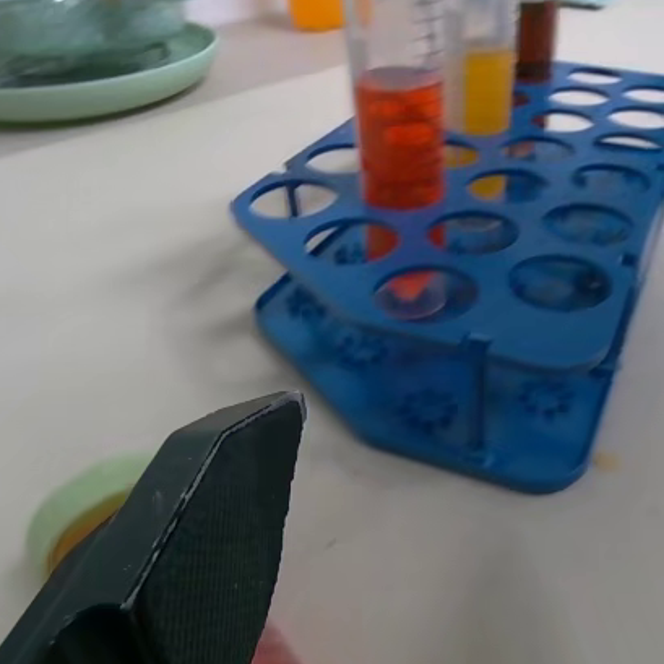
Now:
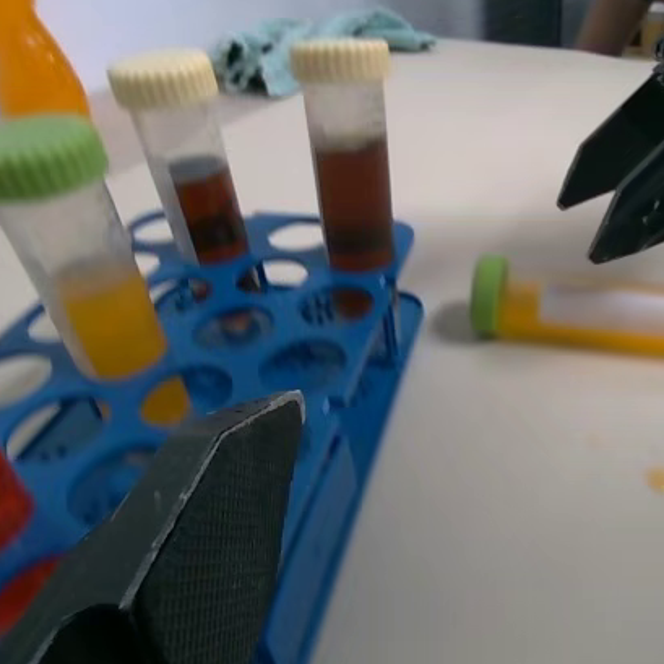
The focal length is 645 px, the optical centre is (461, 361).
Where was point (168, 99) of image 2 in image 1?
out of view
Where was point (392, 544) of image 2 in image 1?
out of view
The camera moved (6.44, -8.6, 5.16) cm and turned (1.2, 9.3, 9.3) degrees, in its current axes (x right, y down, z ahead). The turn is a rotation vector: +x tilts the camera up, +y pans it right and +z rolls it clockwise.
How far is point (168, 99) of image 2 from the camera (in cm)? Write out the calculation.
Match in image 1: out of view, so can't triangulate
Depth by eye ≈ 21.1 cm
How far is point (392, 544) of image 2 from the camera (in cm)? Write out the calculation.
Match in image 1: out of view, so can't triangulate
Depth by eye ≈ 19.8 cm
